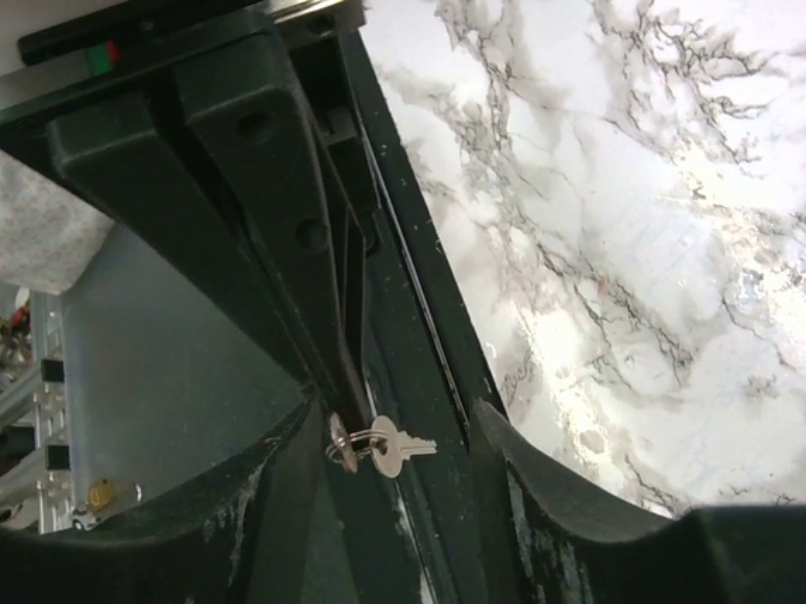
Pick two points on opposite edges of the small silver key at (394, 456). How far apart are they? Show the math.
Actual size ~ 1.6 cm
Opposite edges: (384, 475), (406, 434)
Apparent size = sqrt((406 - 384)**2 + (475 - 434)**2) = 47 px
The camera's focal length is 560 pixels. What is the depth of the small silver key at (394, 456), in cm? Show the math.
Distance = focal length * actual size / apparent size = 560 * 1.6 / 47 = 19.1 cm
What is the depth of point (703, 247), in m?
0.322
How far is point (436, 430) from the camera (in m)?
0.400
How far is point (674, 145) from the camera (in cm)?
34.1
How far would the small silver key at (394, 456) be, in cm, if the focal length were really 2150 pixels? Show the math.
Distance = focal length * actual size / apparent size = 2150 * 1.6 / 47 = 73.2 cm
